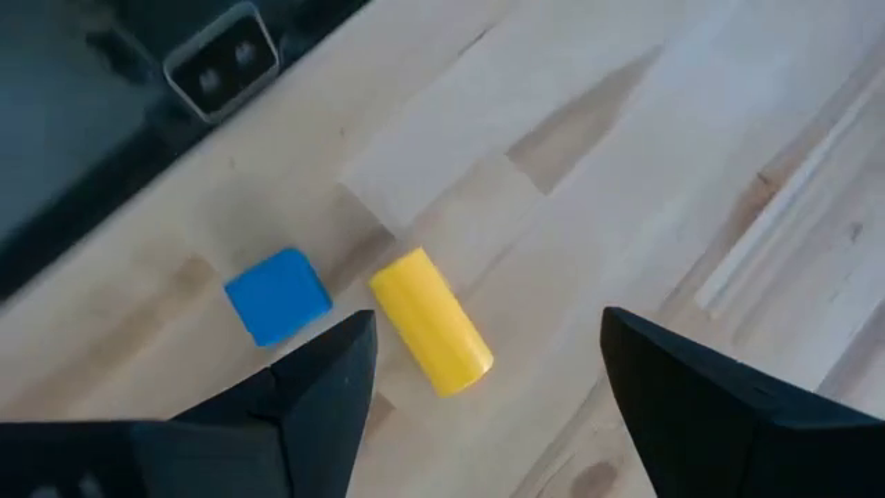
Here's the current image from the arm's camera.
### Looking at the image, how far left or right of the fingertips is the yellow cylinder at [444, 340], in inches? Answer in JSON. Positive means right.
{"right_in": -0.5}

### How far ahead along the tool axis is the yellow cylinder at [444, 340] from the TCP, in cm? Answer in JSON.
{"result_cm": 6.7}

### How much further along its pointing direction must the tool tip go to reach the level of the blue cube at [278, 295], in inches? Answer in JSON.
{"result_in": 2.6}

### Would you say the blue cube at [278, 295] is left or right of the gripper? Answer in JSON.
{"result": "left"}

